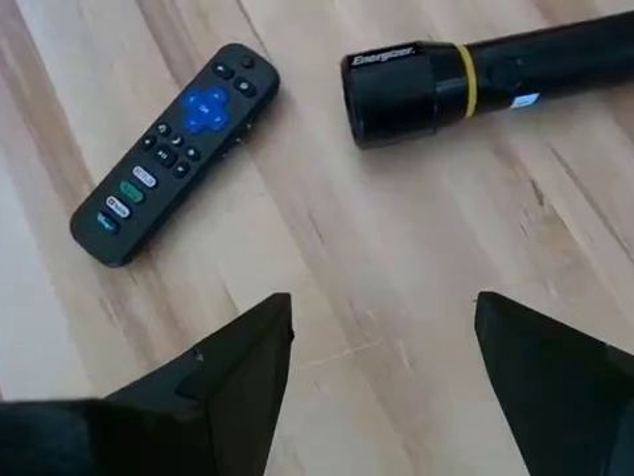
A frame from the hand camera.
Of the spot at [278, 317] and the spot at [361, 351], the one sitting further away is the spot at [361, 351].
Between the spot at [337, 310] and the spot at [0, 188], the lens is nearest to the spot at [337, 310].
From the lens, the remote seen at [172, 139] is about 0.232 m away.
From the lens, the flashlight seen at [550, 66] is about 0.203 m away.
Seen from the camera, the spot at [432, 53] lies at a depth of 0.201 m.
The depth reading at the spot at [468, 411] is 0.209 m.
